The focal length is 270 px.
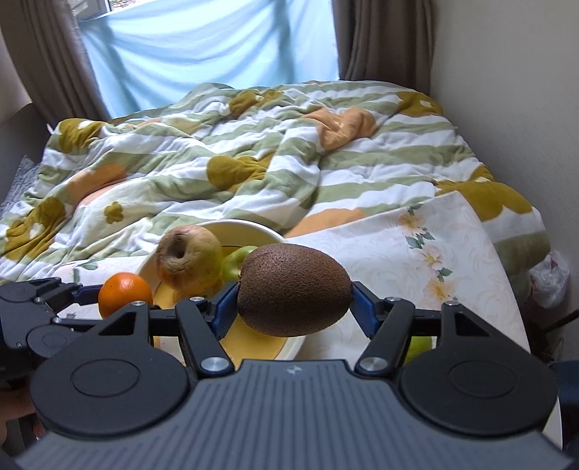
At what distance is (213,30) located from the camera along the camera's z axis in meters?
1.047

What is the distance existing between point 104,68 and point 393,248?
1.639 meters

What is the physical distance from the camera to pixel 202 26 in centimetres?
102.0

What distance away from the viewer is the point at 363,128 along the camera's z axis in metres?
0.765

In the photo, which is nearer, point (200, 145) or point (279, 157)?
point (279, 157)

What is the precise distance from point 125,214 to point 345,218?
0.568 meters

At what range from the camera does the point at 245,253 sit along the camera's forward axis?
9.59 inches

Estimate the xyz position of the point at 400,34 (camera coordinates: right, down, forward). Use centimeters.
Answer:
(50.0, -87.0, 95.4)

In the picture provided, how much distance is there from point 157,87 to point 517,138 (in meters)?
1.639

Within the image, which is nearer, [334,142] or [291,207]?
[291,207]

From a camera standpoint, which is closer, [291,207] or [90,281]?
[90,281]

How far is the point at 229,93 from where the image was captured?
1038 mm

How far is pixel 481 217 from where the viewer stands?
1.371 ft

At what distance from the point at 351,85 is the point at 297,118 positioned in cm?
38.0

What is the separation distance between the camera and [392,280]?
0.266 meters

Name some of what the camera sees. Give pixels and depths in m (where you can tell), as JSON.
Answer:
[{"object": "white plastic bag", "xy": [550, 278]}, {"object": "floral sheet", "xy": [415, 253], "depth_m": 0.283}, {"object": "kiwi", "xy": [295, 289], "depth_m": 0.113}]

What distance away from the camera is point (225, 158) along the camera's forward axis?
67.2 cm

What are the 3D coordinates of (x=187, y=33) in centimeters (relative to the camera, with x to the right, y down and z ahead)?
(-52.4, -94.6, 103.2)
